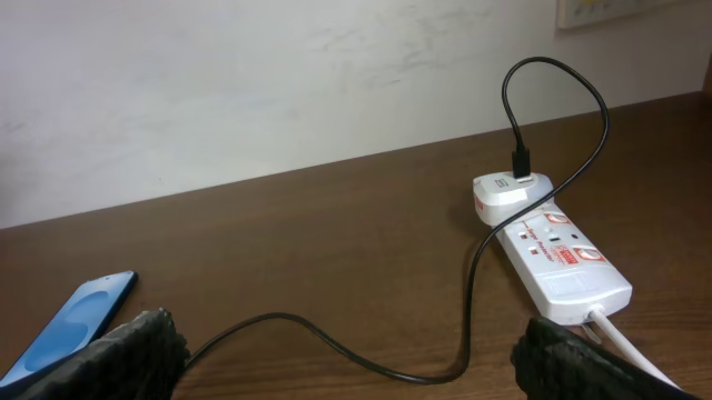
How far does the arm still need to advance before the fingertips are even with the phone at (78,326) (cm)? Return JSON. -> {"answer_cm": 21}
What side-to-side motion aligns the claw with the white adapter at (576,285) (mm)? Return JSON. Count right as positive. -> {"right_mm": 168}
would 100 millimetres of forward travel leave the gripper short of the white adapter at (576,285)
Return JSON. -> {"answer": true}
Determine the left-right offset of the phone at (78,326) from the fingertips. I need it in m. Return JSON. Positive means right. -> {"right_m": -0.29}
